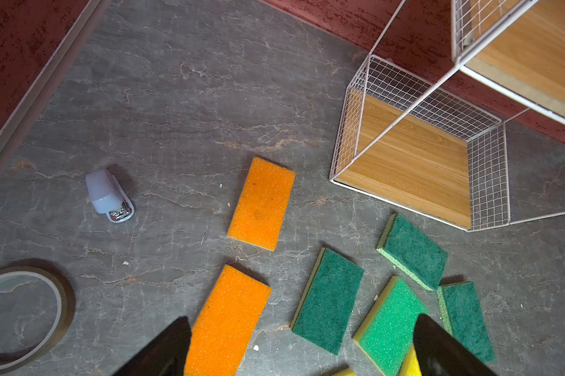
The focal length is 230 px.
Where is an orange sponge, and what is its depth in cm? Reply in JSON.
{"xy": [229, 316], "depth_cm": 27.6}
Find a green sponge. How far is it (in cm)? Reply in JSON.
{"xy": [320, 319], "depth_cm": 30.7}
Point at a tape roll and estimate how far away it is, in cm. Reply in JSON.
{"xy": [66, 302], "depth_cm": 24.1}
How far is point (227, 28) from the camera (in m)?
0.410
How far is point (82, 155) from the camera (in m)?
0.292
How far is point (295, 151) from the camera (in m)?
0.384
